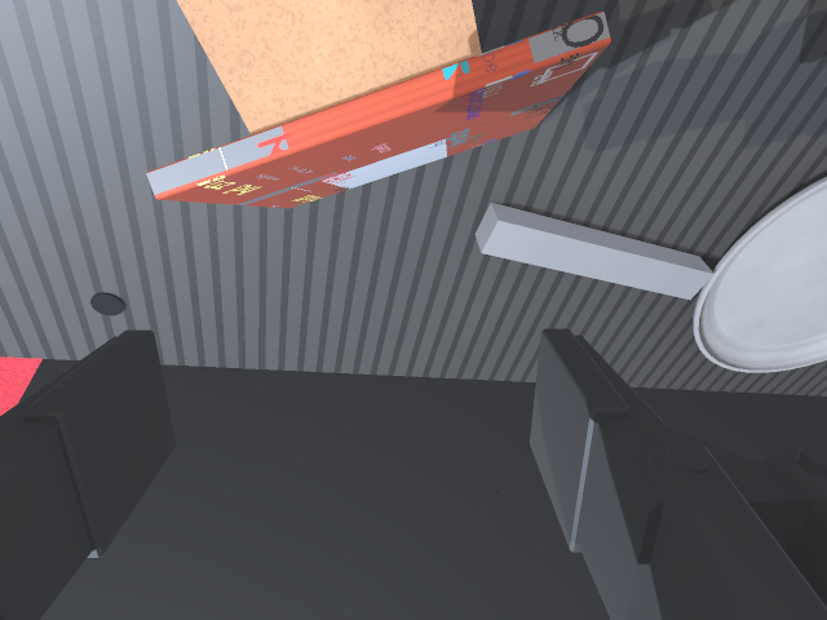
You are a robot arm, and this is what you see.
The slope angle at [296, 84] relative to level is 0°.
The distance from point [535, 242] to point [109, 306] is 0.27 metres.
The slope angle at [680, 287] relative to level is 0°.
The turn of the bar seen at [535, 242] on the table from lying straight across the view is 19°.
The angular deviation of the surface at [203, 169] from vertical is 55°.
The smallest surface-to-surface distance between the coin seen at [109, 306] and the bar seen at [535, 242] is 0.23 metres.
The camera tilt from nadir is 44°.
